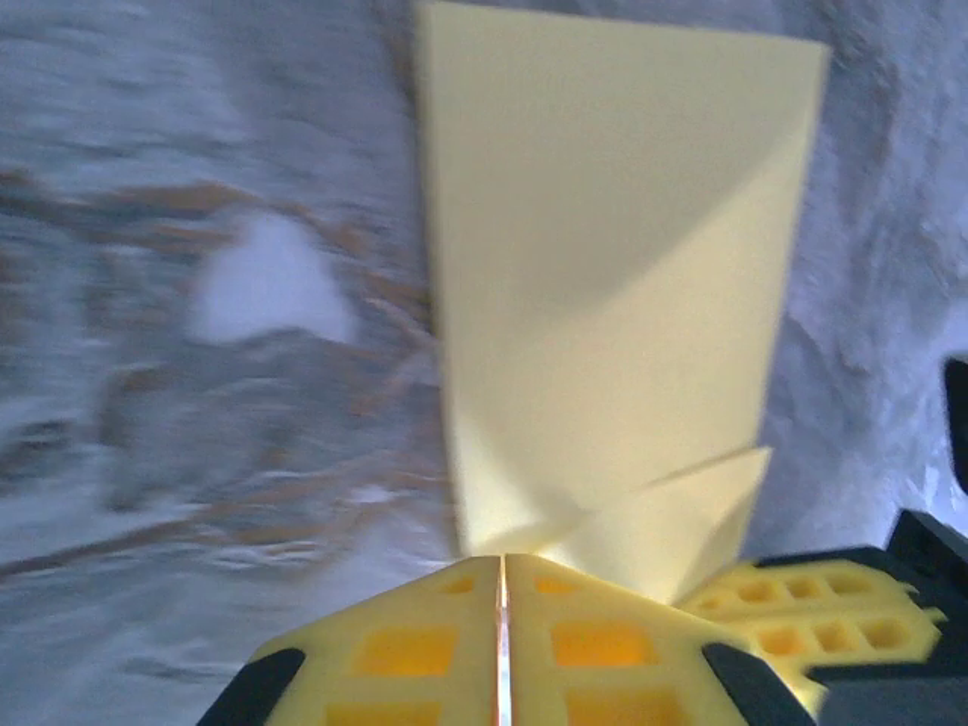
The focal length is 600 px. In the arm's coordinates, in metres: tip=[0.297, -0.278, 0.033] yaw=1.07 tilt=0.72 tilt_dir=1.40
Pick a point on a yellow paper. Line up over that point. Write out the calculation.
Yellow paper: at (616, 165)
Where the gripper would land: (433, 540)
Offset right in the image ≈ 0.043 m
Offset up in the image ≈ 0.067 m
Image right, in the arm's axes = (cos(yaw), sin(yaw)) = (cos(1.07), sin(1.07)) = (0.480, 0.877)
Image up, in the arm's axes = (-sin(yaw), cos(yaw)) = (-0.877, 0.480)
Move = offset right · image right + offset up · image up = 0.043 · (0.480, 0.877) + 0.067 · (-0.877, 0.480) = (-0.038, 0.070) m
New position = tip + move = (0.297, -0.278) + (-0.038, 0.070) = (0.259, -0.208) m
Distance to move = √((-0.038)² + 0.070²) = 0.080 m
Lined up to begin with (within 0.02 m)? 0.080 ≥ 0.02, so no
